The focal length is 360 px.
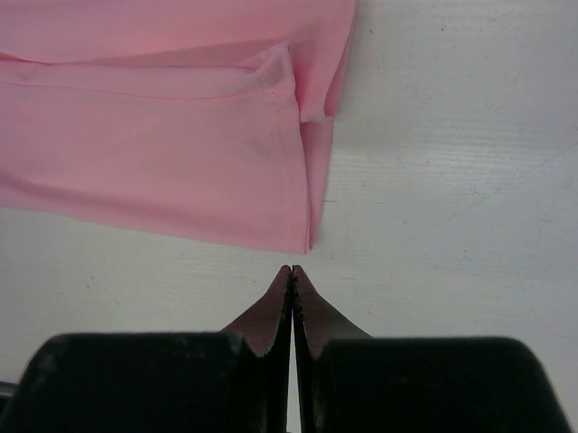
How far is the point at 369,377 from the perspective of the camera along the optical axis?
3.1cm

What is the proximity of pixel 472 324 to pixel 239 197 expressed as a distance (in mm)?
192

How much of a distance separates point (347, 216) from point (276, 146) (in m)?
0.065

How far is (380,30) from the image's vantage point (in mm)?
181

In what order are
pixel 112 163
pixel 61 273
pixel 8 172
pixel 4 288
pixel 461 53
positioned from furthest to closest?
pixel 4 288 > pixel 61 273 > pixel 8 172 > pixel 112 163 > pixel 461 53

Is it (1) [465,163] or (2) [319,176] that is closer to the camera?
(1) [465,163]

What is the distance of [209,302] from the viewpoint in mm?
301

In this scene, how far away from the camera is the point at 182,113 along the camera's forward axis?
219mm

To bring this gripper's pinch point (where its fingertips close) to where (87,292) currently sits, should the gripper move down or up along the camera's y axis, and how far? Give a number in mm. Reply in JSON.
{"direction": "down", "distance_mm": 48}

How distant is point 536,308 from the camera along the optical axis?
242mm

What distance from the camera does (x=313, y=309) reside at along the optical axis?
0.319 feet

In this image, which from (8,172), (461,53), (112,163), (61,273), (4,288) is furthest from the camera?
(4,288)

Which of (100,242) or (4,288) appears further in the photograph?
(4,288)

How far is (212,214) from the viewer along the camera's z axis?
0.252 meters

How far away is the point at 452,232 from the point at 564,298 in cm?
9.1

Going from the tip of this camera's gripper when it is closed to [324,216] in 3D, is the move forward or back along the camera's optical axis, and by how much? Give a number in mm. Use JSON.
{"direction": "forward", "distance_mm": 91}

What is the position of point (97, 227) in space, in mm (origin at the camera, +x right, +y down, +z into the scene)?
(-161, 5, 286)

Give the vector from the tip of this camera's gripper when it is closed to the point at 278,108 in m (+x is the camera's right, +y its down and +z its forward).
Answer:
(-0.009, -0.083, 0.056)

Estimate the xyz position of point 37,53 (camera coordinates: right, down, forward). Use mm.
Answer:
(-159, -104, 216)

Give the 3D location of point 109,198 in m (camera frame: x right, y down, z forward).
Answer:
(-0.138, -0.018, 0.261)

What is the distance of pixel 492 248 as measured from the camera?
0.744 ft

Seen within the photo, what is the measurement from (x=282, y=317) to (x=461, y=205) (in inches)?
6.59

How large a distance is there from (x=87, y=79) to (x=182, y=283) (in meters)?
0.164

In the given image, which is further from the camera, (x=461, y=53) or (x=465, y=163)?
(x=465, y=163)

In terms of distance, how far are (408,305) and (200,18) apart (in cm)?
23.0

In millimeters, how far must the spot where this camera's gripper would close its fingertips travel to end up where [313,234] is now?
100

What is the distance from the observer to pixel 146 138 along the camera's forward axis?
9.13 inches
